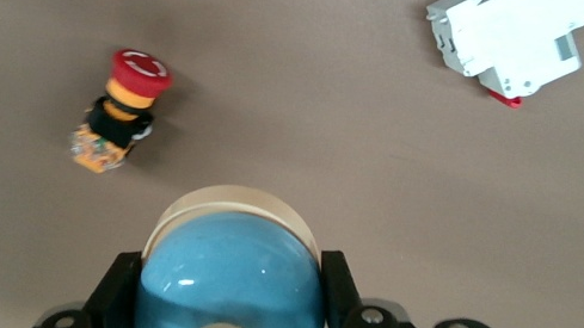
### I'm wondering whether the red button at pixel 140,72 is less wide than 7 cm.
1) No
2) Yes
2

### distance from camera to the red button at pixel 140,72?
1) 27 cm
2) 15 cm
1

